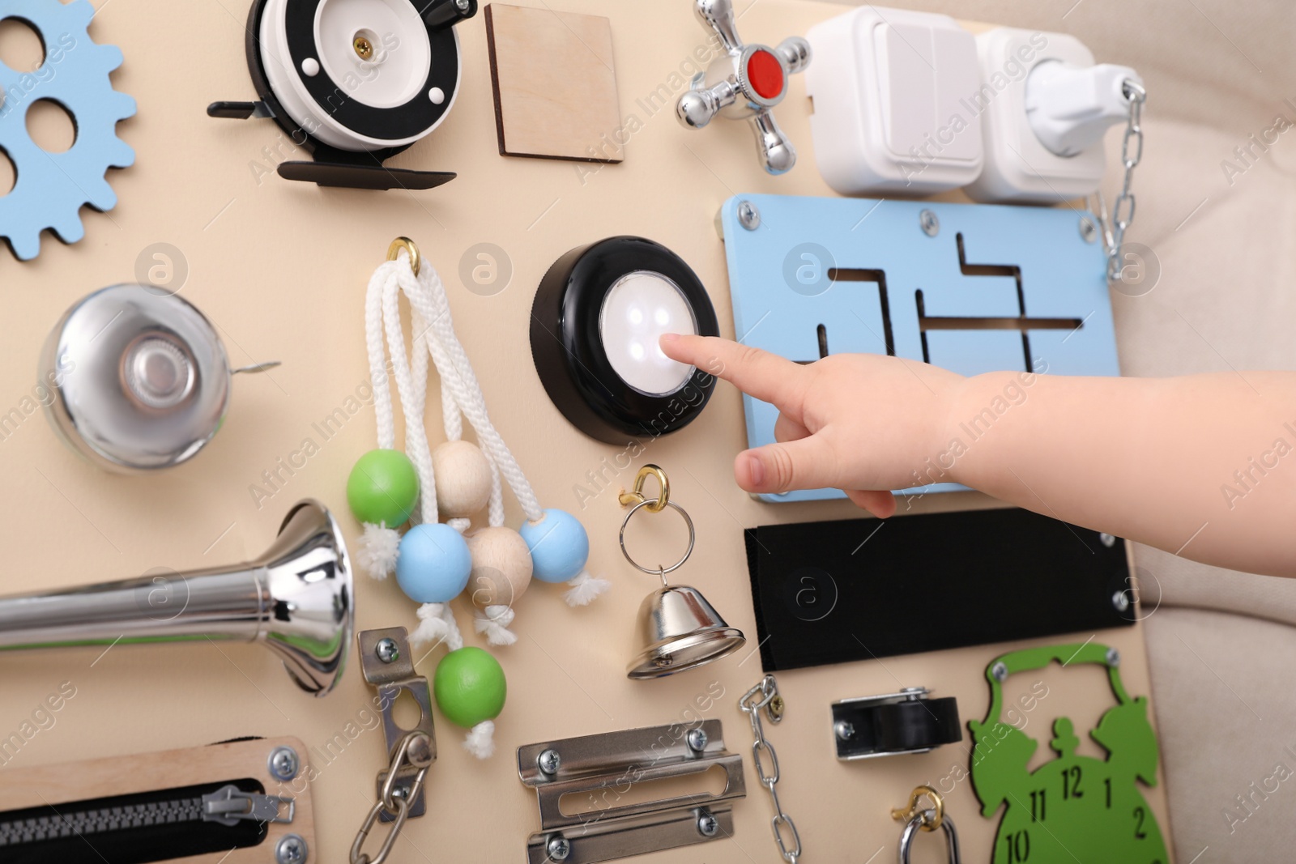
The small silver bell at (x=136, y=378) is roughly 5.6 cm across.
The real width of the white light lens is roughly 4.5 cm.
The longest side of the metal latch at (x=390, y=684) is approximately 6.2 cm.
